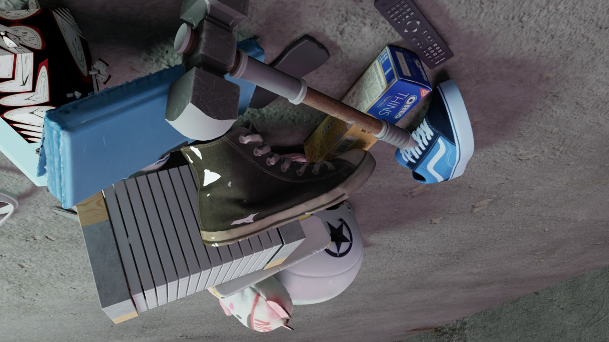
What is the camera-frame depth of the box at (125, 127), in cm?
40.2
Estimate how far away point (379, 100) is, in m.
0.543
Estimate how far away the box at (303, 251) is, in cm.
70.7
